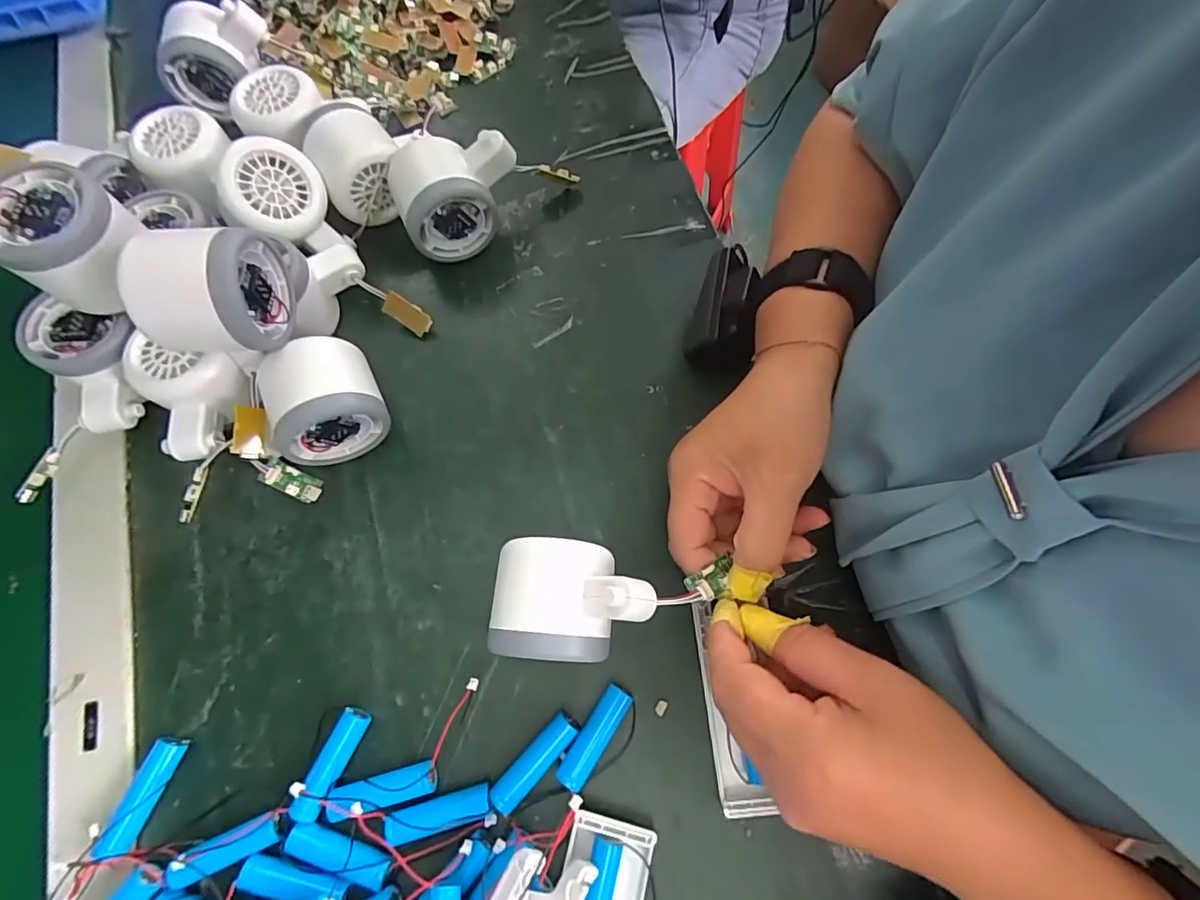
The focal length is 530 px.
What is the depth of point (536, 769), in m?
0.26
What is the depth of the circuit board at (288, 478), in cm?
31.0
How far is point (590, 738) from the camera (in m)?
0.26
